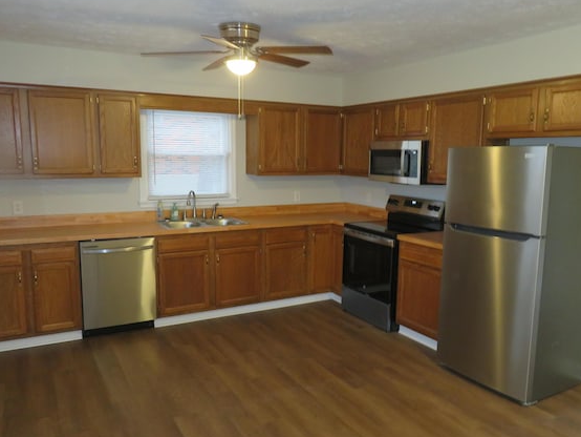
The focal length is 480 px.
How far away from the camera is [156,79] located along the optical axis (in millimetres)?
4529

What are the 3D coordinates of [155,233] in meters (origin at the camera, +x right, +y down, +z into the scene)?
(-1.17, 0.13, 4.19)

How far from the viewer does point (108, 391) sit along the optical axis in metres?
3.23

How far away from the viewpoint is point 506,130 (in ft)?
11.7

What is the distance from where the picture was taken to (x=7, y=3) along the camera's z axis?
293 centimetres

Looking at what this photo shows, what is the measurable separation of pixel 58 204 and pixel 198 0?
249cm

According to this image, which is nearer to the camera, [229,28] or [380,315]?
[229,28]

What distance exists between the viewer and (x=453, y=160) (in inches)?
134

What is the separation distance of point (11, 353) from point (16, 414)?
105 cm

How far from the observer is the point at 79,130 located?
418 centimetres

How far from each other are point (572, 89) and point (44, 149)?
4.04 m

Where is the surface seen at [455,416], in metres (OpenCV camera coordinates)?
(1.03, 1.23, 2.95)

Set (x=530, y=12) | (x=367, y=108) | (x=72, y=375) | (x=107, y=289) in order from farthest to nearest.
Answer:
(x=367, y=108)
(x=107, y=289)
(x=72, y=375)
(x=530, y=12)

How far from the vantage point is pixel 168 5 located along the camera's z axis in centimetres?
292

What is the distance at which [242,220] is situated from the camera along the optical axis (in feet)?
16.5

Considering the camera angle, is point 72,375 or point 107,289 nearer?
point 72,375

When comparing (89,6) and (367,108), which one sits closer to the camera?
(89,6)

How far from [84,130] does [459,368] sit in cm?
361

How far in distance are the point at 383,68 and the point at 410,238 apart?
1.93 meters

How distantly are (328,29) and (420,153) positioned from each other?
1.46 m

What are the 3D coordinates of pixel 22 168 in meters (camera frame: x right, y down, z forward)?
(-2.22, -0.41, 4.02)

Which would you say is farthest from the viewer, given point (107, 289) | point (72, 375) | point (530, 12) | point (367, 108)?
point (367, 108)

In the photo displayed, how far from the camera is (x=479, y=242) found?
3206mm
